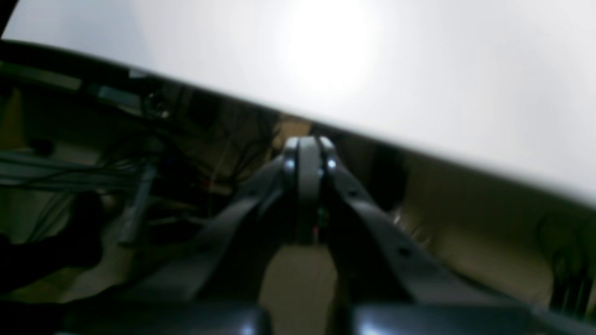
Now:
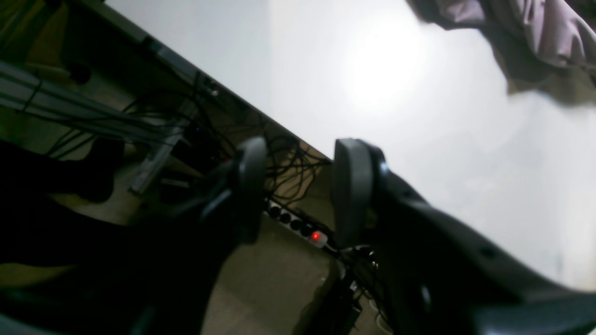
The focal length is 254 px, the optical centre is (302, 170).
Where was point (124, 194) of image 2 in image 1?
[115, 250]
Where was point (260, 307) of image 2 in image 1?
[285, 319]
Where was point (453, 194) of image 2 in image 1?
[362, 81]
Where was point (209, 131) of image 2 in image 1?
[181, 161]
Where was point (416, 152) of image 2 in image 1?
[311, 53]
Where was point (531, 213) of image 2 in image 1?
[450, 73]
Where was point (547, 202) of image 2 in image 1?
[463, 58]
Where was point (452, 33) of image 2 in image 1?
out of view
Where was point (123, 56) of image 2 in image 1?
[79, 118]
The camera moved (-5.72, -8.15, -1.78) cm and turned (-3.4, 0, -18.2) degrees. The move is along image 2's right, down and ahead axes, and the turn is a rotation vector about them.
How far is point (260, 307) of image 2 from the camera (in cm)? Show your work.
In image 1: (285, 319)
Lens distortion: small
Without the rotation = (285, 319) rotated by (3.4, 0, 18.2) degrees = (244, 287)
Shift in y = 287 − 307 = -20 px
Pixels from centre = 287 − 170 = 117 px
Depth = (focal length × move down − pixels from centre × move ahead) / shift = (254 × (-8.15) − 117 × (-1.78)) / (-20) = (-2070.1 − (-208.26)) / (-20) = -1861.84 / (-20) = 93.1 cm
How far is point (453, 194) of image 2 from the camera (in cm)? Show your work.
In image 1: (362, 81)
Lens distortion: small
Without the rotation = (362, 81) rotated by (3.4, 0, 18.2) degrees = (391, 88)
Shift in y = 88 − 194 = -106 px
Pixels from centre = 88 − 170 = -82 px
Depth = (focal length × move down − pixels from centre × move ahead) / shift = (254 × (-8.15) − (-82) × (-1.78)) / (-106) = (-2070.1 − 145.96) / (-106) = -2216.06 / (-106) = 20.9 cm
